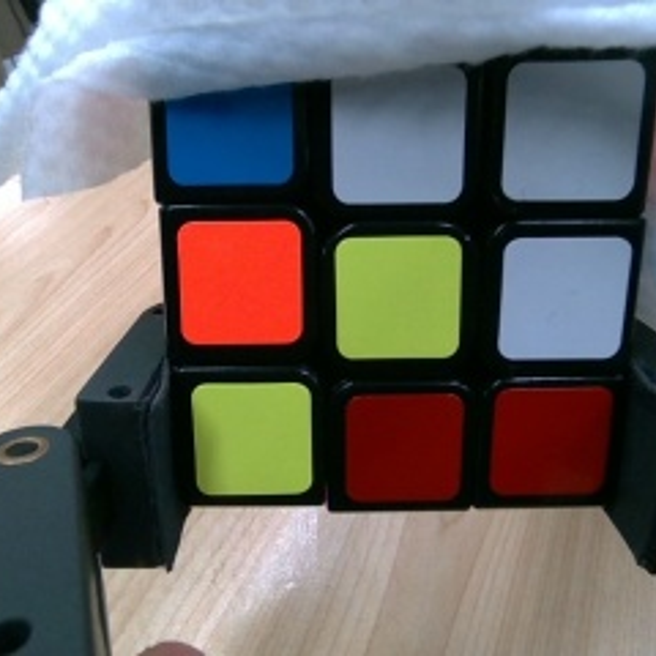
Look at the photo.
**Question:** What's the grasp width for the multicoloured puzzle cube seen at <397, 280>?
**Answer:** About 6.2 centimeters

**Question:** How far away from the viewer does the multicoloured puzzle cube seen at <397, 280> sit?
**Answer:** About 7.7 centimeters

